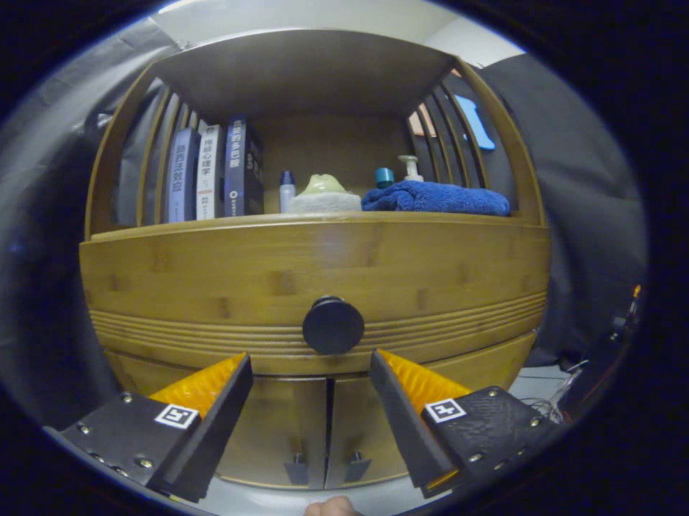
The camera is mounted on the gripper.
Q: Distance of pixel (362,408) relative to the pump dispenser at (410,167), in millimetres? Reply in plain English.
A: The pump dispenser at (410,167) and pixel (362,408) are 508 millimetres apart.
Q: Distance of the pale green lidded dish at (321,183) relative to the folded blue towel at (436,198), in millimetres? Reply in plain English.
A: The folded blue towel at (436,198) and the pale green lidded dish at (321,183) are 125 millimetres apart.
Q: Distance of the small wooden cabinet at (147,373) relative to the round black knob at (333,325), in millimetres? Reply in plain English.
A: The round black knob at (333,325) and the small wooden cabinet at (147,373) are 203 millimetres apart.
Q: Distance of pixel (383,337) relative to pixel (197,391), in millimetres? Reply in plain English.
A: Pixel (197,391) and pixel (383,337) are 141 millimetres apart.
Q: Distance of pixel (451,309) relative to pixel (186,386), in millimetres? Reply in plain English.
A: Pixel (186,386) and pixel (451,309) are 203 millimetres apart.
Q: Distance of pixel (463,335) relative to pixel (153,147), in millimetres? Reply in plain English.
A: Pixel (153,147) and pixel (463,335) are 505 millimetres apart.
